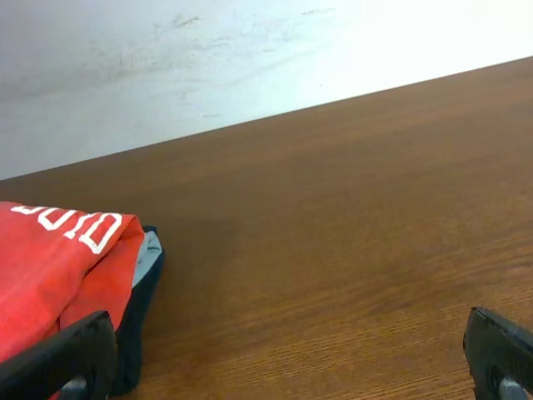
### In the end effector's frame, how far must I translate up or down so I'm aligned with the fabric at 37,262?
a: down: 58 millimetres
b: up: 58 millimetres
a: down: 58 millimetres

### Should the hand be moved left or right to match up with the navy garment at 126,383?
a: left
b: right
a: left

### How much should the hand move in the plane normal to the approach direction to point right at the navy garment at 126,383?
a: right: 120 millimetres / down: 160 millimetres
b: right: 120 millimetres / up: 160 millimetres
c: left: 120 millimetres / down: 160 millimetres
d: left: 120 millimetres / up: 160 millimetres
c: left: 120 millimetres / down: 160 millimetres

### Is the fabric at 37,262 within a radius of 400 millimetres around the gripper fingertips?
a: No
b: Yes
b: Yes

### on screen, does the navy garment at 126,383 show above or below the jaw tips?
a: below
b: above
a: below

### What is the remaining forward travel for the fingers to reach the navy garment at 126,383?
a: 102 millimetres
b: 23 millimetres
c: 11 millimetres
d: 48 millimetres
a: 102 millimetres

